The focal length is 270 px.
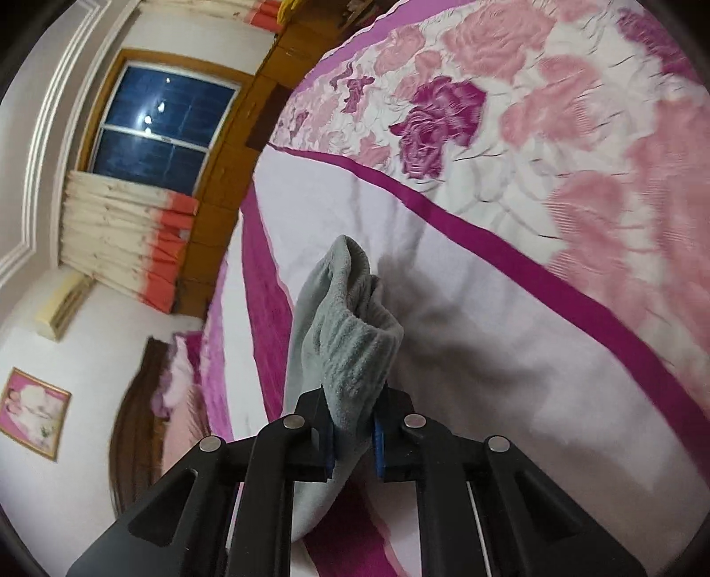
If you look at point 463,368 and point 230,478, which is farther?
point 463,368

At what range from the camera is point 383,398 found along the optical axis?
0.298 feet

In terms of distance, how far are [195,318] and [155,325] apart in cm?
44.3

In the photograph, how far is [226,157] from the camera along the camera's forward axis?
1.77 meters

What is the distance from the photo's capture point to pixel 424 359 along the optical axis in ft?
0.52

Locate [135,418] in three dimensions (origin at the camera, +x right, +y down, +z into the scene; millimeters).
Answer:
(-1351, 738, 1162)

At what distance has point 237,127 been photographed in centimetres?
166.9

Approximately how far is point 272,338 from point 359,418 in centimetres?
35.5

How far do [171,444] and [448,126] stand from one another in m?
1.41

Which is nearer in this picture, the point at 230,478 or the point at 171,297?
the point at 230,478

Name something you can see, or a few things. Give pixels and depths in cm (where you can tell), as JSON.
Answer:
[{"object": "pants", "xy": [350, 337], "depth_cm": 9.0}, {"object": "white sheet panel", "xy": [466, 311], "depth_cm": 13.9}, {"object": "dark window", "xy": [159, 128]}]

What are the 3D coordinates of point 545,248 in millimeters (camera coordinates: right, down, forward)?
(90, -24, 103)

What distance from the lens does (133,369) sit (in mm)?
1470

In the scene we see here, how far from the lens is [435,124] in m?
0.18

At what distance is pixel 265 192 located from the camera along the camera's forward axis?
30.14 inches

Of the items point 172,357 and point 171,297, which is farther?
point 171,297

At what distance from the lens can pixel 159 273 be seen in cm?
210.4

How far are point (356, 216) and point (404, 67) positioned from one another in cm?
19.1
